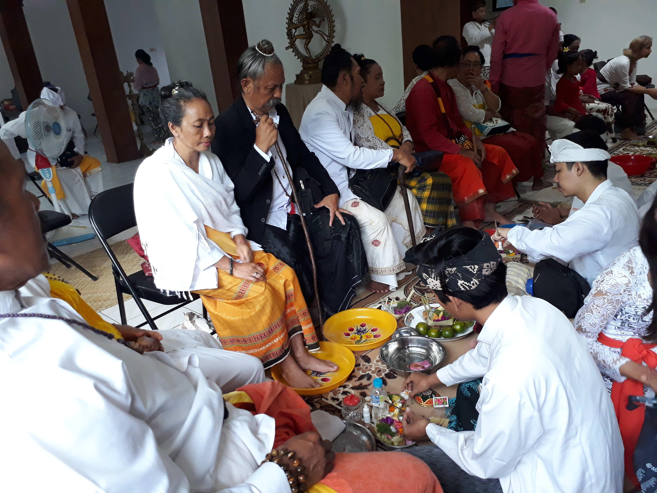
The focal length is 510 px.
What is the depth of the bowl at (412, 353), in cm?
212.2
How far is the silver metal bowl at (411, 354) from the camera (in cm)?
212.2
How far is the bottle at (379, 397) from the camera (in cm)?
184.5
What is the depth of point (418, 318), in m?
2.399
